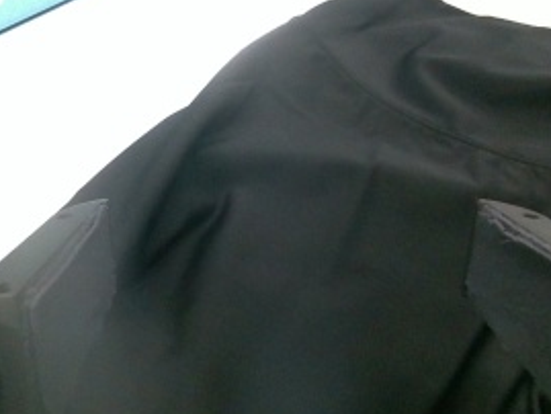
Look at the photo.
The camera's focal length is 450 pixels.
Verify: the spot at (103, 17) has smaller depth from the camera than the spot at (164, 123).
No.
What's the depth of the spot at (267, 189) in this frame? I need it in centimetres.
19.2 centimeters.
Which one's nearer, the spot at (363, 400) or the fabric at pixel (347, 203)?
The spot at (363, 400).
Which of the spot at (154, 220) and the spot at (7, 29) is at the front, depth-wise?
The spot at (154, 220).
Camera distance of the spot at (203, 253)? I need it in centimetres.
17.3 centimeters.
What is the direct line distance between the fabric at pixel (347, 203) and the spot at (7, 29)? I need it in centimetres.
26.2 centimeters.
Roughly how far is the spot at (203, 253) from the spot at (164, 123) in the actual scene? I need it in centimetres.
6.8 centimeters.
